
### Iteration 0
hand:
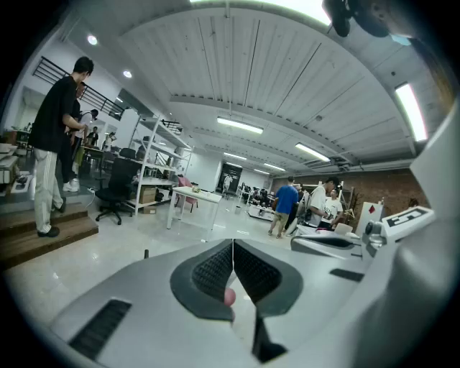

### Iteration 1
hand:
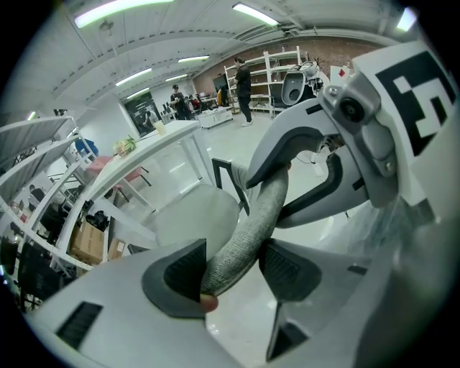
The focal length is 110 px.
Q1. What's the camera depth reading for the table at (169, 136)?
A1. 1.7 ft

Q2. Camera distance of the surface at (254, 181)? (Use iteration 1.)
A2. 0.4 ft

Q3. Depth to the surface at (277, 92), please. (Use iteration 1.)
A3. 7.2 ft

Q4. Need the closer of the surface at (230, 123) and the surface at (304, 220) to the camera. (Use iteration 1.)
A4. the surface at (304, 220)

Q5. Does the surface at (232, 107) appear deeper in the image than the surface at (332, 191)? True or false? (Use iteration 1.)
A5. true

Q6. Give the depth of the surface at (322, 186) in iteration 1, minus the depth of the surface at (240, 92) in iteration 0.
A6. -5.7 ft

